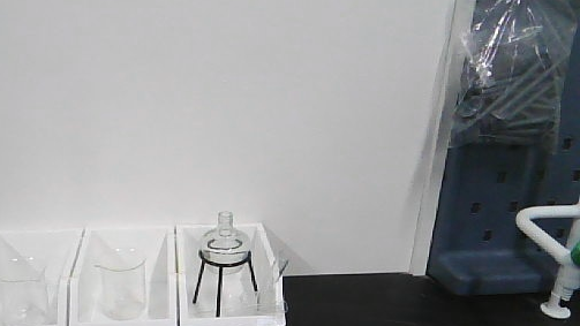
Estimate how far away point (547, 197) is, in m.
1.002
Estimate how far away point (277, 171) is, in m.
0.975
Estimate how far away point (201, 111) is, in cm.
92.6
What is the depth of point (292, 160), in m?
0.969
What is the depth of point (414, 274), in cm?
107.7
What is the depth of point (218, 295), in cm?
99.2
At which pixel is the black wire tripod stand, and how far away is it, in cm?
(220, 266), 86.7 cm
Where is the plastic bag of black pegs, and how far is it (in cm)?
(519, 33), 86.1 cm
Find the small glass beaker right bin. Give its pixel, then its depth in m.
(270, 301), 0.840 m
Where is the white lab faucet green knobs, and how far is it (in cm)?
(550, 247), 77.1 cm
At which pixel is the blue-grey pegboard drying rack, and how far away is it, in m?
(479, 248), 1.049 m
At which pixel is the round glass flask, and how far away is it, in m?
(224, 250), 0.875 m
